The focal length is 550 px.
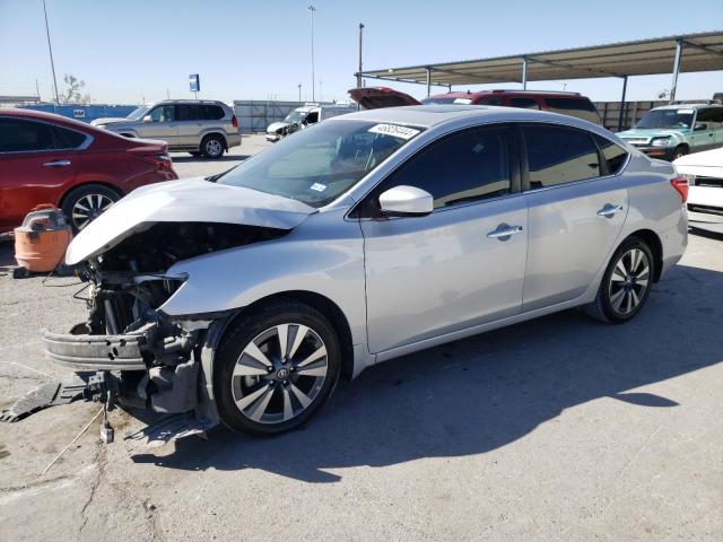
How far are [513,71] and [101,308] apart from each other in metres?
28.6

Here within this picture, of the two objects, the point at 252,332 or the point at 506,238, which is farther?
the point at 506,238

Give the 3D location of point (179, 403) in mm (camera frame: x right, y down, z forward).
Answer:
(-902, 656, 2711)

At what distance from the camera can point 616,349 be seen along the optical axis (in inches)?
162

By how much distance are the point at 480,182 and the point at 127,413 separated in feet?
8.45

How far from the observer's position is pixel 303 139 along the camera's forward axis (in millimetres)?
4031

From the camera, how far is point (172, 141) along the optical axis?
715 inches

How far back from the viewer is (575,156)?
13.4 ft

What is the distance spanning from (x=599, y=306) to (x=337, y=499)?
2868 millimetres

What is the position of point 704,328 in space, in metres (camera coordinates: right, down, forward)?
(2.84, 0.47, 4.55)

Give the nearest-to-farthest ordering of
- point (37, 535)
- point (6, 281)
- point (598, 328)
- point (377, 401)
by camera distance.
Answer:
point (37, 535) → point (377, 401) → point (598, 328) → point (6, 281)

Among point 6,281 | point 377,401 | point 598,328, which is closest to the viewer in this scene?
point 377,401

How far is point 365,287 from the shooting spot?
3.05 meters

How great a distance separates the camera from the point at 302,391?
9.95ft

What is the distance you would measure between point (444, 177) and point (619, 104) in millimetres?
29206

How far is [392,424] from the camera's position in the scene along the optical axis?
3.14 meters

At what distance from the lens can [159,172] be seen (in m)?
7.18

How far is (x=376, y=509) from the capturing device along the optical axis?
8.09 ft

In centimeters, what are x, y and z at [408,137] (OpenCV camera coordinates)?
(29, -82, 335)

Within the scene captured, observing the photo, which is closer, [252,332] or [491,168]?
[252,332]

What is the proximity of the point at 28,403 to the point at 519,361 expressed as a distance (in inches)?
123

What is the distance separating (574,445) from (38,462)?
109 inches

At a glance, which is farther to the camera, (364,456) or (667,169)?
(667,169)
